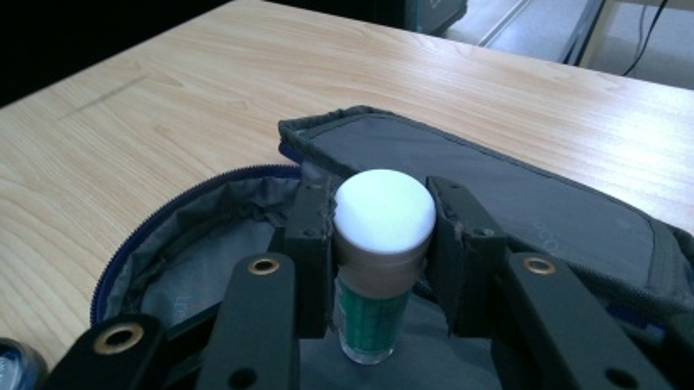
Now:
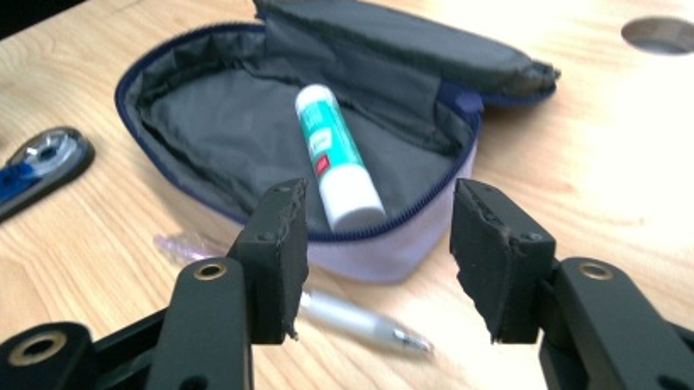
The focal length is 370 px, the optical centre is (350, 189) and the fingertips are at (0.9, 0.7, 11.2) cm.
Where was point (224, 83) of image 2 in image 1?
[244, 245]
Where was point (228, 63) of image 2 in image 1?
[245, 212]
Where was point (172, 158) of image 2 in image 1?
out of view
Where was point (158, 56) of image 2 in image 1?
[156, 227]
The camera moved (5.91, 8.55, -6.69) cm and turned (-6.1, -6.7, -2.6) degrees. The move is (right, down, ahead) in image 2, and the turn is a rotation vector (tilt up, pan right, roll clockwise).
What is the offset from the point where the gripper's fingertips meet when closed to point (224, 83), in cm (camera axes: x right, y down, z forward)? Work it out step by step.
Same point in image 1: (244, 245)
Lens distortion: small
Corrected for the turn = (244, 245) rotated by (6.1, 6.7, 2.6) degrees = (289, 201)
Shift in y = 201 - 83 = 118 px
Pixels from centre = 201 - 189 = 12 px
Depth = (focal length · move down - pixels from centre · move ahead) / shift = (370 · 8.55 - 12 · (-6.69)) / 118 = (3163.5 - (-80.28)) / 118 = 3243.78 / 118 = 27.5 cm
Right of the camera = (x - centre x) · depth / focal length = (224 - 350) · 27.5 / 370 = -9.4 cm
Down from the camera = (y - centre y) · depth / focal length = (83 - 189) · 27.5 / 370 = -7.9 cm
From the fingertips = (right, down, depth) - fingertips = (-9.4, -7.9, 27.5) - (0.9, 0.7, 11.2) = (-10.3, -8.6, 16.3) cm
Would closing now pinch that exact spot? no
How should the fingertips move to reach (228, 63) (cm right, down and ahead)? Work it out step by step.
Same point in image 1: (245, 212)
Lens distortion: small
Corrected for the turn = (245, 212) rotated by (6.1, 6.7, 2.6) degrees = (290, 169)
Shift in y = 169 - 63 = 106 px
Pixels from centre = 169 - 189 = -20 px
Depth = (focal length · move down - pixels from centre · move ahead) / shift = (370 · 8.55 - (-20) · (-6.69)) / 106 = (3163.5 - 133.8) / 106 = 3029.7 / 106 = 28.6 cm
Right of the camera = (x - centre x) · depth / focal length = (228 - 350) · 28.6 / 370 = -9.4 cm
Down from the camera = (y - centre y) · depth / focal length = (63 - 189) · 28.6 / 370 = -9.7 cm
From the fingertips = (right, down, depth) - fingertips = (-9.4, -9.7, 28.6) - (0.9, 0.7, 11.2) = (-10.3, -10.4, 17.4) cm
Would closing now pinch that exact spot? no
